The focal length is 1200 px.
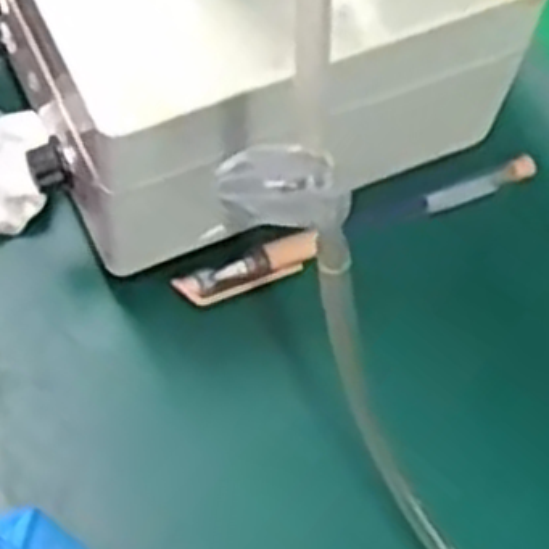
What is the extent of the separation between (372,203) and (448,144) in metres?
0.036

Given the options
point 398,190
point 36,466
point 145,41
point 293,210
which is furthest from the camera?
point 398,190

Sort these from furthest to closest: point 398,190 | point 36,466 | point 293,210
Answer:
1. point 398,190
2. point 36,466
3. point 293,210

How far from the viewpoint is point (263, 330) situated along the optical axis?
1.439ft

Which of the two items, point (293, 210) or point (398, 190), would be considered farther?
point (398, 190)

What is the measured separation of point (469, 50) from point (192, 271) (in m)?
0.125

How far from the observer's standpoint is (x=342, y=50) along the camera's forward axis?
14.74 inches

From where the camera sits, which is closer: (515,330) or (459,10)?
(459,10)

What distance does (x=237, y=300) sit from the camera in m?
0.441

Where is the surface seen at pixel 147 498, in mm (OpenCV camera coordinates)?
(-44, 77, 411)

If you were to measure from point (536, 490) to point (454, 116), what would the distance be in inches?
5.36

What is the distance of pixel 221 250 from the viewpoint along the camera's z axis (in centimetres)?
44.2

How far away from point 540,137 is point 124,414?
19.8 cm

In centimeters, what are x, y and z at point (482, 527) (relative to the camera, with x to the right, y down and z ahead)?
(7.0, 8.5, 41.1)

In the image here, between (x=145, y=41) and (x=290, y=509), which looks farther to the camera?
(x=290, y=509)

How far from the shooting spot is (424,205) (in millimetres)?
464

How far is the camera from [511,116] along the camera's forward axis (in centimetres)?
48.4

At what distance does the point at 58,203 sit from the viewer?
0.451 metres

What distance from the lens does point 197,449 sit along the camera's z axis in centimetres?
41.9

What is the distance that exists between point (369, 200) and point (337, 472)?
0.106 metres

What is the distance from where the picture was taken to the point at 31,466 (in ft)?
1.337

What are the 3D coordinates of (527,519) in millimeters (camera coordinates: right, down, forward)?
(86, 83, 416)

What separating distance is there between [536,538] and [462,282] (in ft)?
0.322
